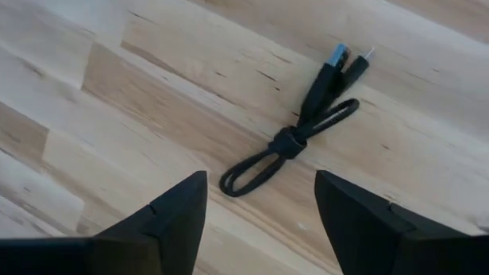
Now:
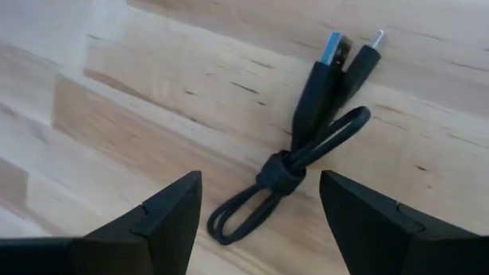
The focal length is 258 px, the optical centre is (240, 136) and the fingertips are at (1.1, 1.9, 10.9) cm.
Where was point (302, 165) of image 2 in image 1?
[304, 137]
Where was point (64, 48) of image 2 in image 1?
[104, 21]
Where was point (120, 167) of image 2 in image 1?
[144, 129]
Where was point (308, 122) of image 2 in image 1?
[312, 108]
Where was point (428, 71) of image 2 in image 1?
[398, 79]
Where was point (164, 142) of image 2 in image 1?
[190, 112]
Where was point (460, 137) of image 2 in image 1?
[413, 127]
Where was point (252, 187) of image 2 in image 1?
[261, 154]
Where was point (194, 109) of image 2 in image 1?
[221, 87]
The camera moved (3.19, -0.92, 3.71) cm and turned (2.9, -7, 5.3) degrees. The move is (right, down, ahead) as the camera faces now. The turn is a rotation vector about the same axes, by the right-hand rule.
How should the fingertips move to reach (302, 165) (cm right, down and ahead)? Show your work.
In image 1: (304, 137)
Lens distortion: small
Without the rotation = (304, 137) rotated by (-2.9, 7, -5.3) degrees = (339, 143)
Disparity in x = 339 - 302 = 37 px
Pixels from centre = 339 - 240 = 99 px
Depth = (focal length * move right - pixels from centre * move ahead) / disparity = (258 * 3.19 - 99 * 3.71) / 37 = (823.02 - 367.29) / 37 = 455.73 / 37 = 12.3 cm
Right of the camera = (x - centre x) * depth / focal length = (302 - 240) * 12.3 / 258 = 3.0 cm
Down from the camera = (y - centre y) * depth / focal length = (165 - 136) * 12.3 / 258 = 1.4 cm
From the fingertips = (right, down, depth) - fingertips = (3.0, 1.4, 12.3) - (1.1, 1.9, 10.9) = (1.9, -0.5, 1.4) cm
Is that point where the fingertips would close? maybe
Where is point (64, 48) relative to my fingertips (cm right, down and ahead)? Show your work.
In image 1: (104, 21)
Lens distortion: small
Without the rotation = (104, 21) rotated by (-2.9, 7, -5.3) degrees = (136, 53)
Disparity in x = 136 - 64 = 72 px
Pixels from centre = 136 - 240 = -104 px
Depth = (focal length * move right - pixels from centre * move ahead) / disparity = (258 * 3.19 - (-104) * 3.71) / 72 = (823.02 - (-385.84)) / 72 = 1208.86 / 72 = 16.8 cm
Right of the camera ~ -11.6 cm
Down from the camera ~ -5.8 cm
From the fingertips = (right, down, depth) - fingertips = (-11.6, -5.8, 16.8) - (1.1, 1.9, 10.9) = (-12.7, -7.7, 5.9) cm
Is that point where the fingertips would close? no
